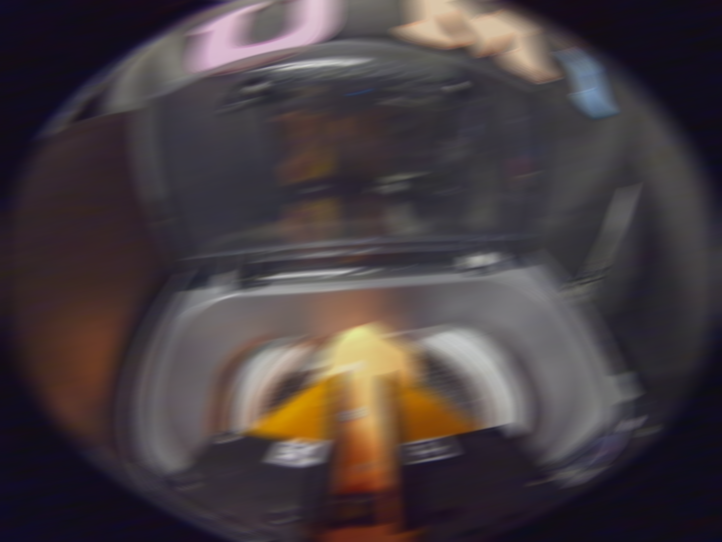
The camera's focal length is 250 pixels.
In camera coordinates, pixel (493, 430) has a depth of 0.059 m.
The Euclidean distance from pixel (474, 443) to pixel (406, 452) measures 0.023 m.
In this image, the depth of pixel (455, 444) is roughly 0.055 m.
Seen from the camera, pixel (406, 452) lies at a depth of 0.056 m.
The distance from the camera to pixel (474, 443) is 0.053 m.
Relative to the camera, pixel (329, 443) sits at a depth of 0.068 m.
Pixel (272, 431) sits 0.071 m from the camera.
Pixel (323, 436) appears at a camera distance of 0.072 m.
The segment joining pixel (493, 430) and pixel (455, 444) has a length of 0.017 m.
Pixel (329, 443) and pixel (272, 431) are 0.024 m apart.
